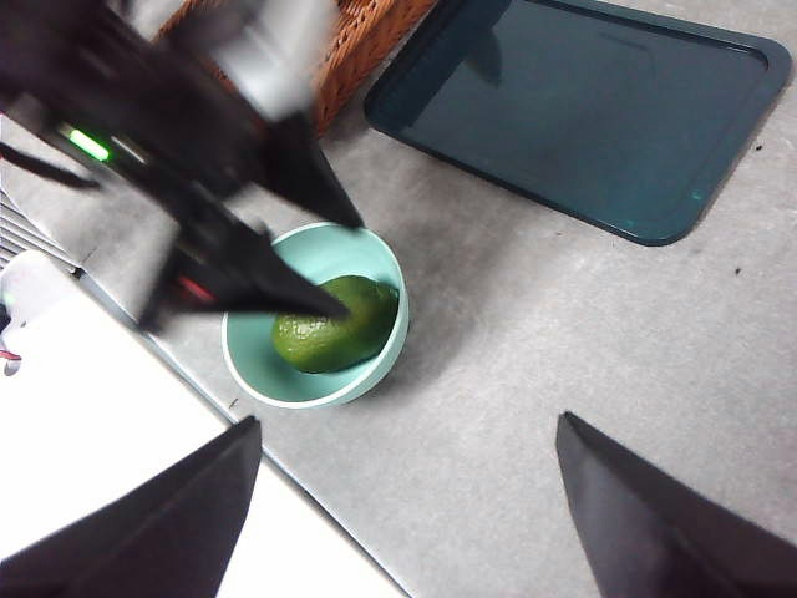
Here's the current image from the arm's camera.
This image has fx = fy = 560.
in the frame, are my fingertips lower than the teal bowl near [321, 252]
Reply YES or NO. YES.
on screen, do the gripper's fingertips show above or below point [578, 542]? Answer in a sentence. The gripper's fingertips appear above point [578, 542] in the image.
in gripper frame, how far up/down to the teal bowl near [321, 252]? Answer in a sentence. It's 3.6 centimeters down in the gripper's frame.
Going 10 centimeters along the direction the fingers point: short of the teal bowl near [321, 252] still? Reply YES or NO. YES
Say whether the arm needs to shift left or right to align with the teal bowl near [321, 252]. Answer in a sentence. Pretty sure it's left.
